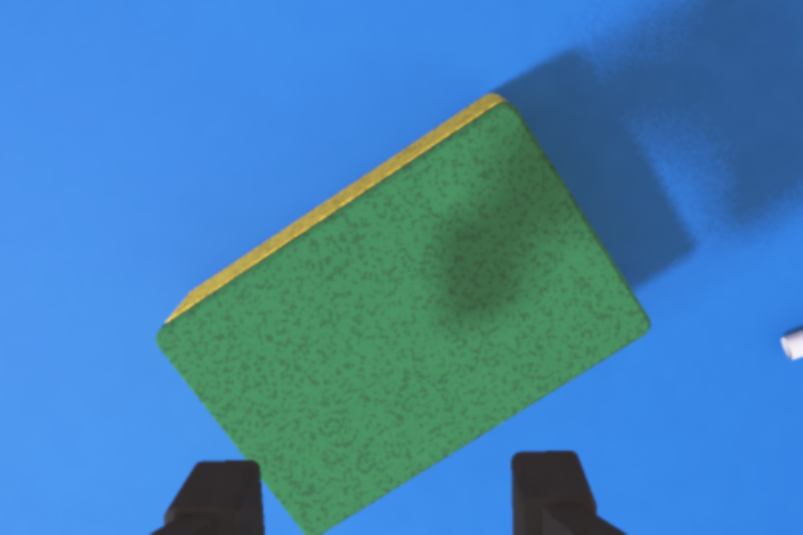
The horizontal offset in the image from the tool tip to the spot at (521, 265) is 2.7 cm to the right.
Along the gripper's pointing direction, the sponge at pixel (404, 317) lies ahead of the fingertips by 6.9 cm.
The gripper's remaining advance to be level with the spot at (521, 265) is 7.0 cm.
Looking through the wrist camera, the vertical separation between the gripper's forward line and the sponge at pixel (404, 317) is 1.6 cm up.
